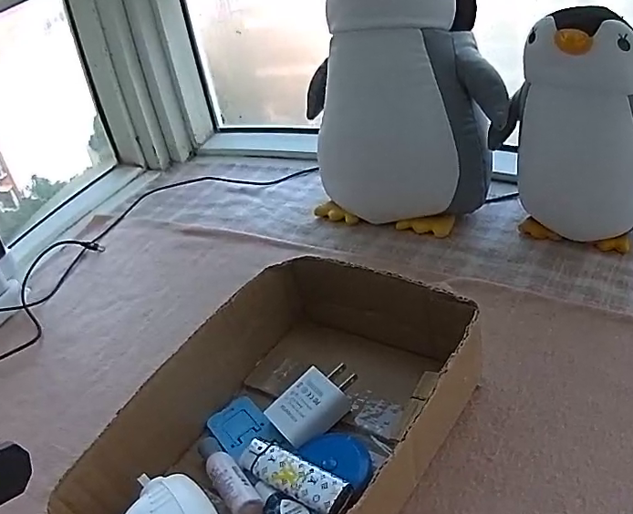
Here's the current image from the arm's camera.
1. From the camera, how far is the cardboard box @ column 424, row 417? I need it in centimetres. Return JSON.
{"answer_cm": 28.6}
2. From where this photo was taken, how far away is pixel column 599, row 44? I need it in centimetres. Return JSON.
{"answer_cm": 38.2}
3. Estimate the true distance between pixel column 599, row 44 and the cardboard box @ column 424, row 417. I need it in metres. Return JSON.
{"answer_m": 0.318}
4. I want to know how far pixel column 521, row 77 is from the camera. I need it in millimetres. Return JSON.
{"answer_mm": 529}
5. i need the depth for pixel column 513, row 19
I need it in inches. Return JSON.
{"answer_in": 20.0}
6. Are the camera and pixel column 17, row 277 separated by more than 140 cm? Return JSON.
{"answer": false}
